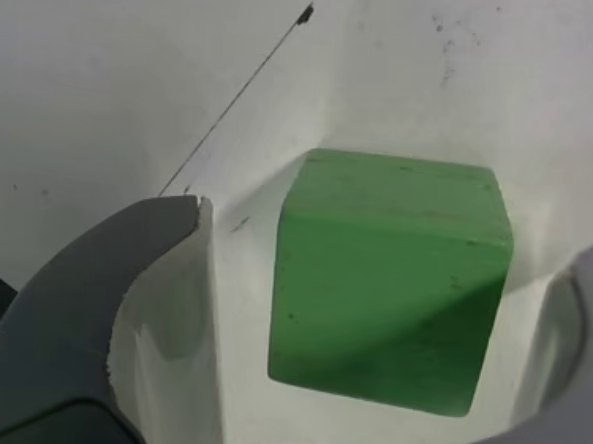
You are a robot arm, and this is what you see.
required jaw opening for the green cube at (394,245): 4 cm.
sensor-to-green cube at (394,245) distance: 10 cm.
